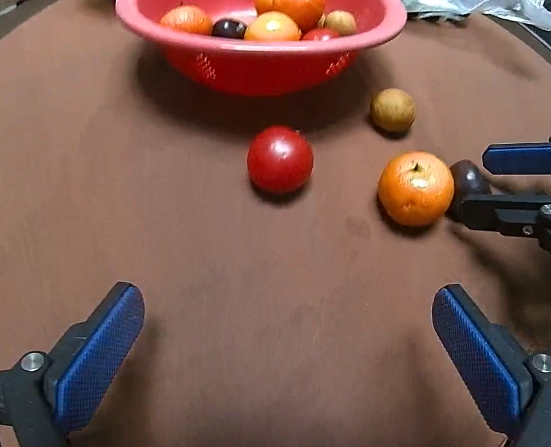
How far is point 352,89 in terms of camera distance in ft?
0.750

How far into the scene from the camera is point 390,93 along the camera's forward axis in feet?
0.633

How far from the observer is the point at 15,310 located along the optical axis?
12.8 centimetres

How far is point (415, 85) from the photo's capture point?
24.0 centimetres

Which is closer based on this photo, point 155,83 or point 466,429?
point 466,429

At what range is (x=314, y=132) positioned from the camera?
0.201 metres

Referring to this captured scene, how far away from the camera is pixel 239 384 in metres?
0.126

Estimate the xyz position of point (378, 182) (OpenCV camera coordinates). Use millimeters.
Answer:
(56, -22, 185)

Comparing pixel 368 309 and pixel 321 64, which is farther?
pixel 321 64

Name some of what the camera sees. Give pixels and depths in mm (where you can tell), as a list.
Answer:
- dark plum [468, 178]: 161 mm
- red tomato [280, 160]: 157 mm
- red bowl [261, 65]
- tan round fruit [392, 110]: 191 mm

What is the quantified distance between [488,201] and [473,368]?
93 millimetres

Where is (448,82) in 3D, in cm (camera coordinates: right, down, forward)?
(14.4, -11.4, 24.9)

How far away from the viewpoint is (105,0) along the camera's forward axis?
0.295m

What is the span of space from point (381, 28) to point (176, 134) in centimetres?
13.4

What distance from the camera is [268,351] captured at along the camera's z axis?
0.134 metres

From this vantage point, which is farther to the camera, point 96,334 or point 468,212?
point 468,212

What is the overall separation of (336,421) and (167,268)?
0.095m

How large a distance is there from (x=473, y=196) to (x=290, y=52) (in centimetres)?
11.1
